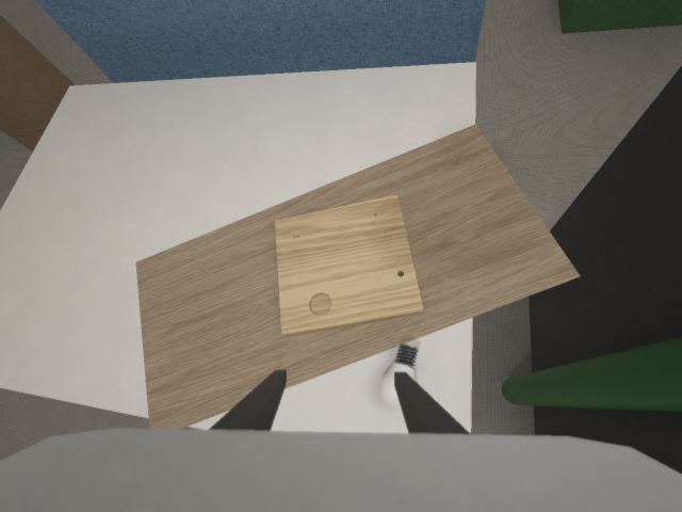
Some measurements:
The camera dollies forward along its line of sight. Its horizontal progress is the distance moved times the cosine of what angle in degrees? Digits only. 65
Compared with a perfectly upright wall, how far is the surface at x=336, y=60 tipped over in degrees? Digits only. 0
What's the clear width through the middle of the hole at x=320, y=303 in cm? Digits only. 3.3
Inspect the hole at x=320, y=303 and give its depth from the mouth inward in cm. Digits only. 0.9
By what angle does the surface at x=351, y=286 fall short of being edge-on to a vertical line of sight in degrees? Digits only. 90
